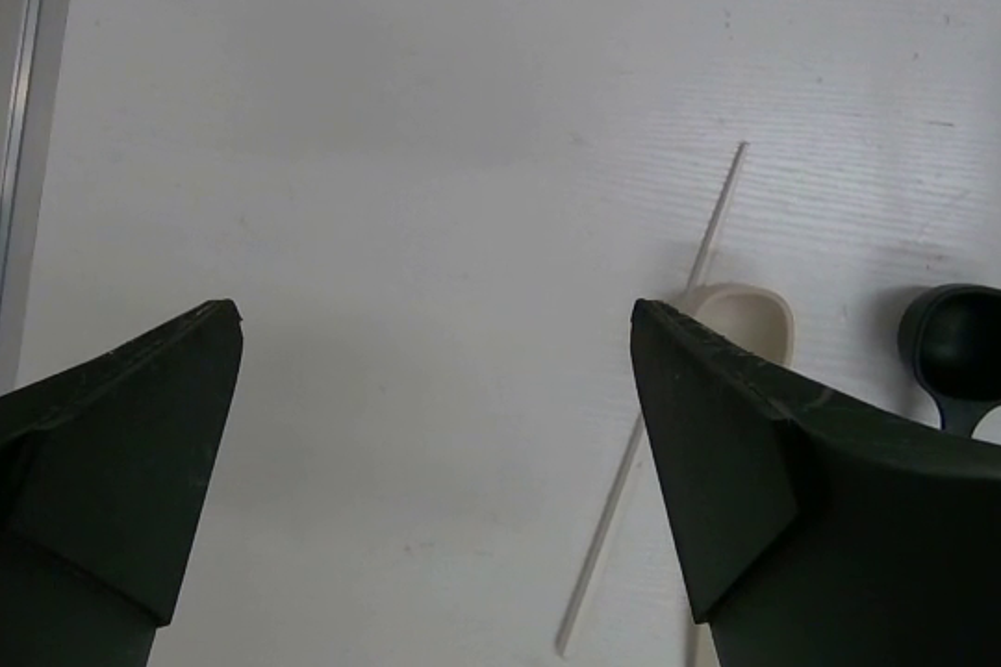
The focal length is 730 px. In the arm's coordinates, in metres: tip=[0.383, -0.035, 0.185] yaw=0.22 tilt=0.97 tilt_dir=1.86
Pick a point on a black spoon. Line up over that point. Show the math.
Black spoon: pixel (968, 338)
Going straight down, the gripper lands at: (487, 303)
Gap right in the picture ≈ 0.189 m
Gap up in the picture ≈ -0.015 m
Picture right, in the arm's axes = (cos(yaw), sin(yaw)) = (cos(0.22), sin(0.22)) = (0.976, 0.218)
Picture up, in the arm's axes = (-sin(yaw), cos(yaw)) = (-0.218, 0.976)
Move = gap right × picture right + gap up × picture up = 0.189 × (0.976, 0.218) + (-0.015) × (-0.218, 0.976) = (0.188, 0.027) m
New position = tip + move = (0.383, -0.035) + (0.188, 0.027) = (0.571, -0.008) m
Length of the move = √(0.188² + 0.027²) = 0.190 m
Lined up before the move (within 0.02 m)? 0.190 ≥ 0.02, so no
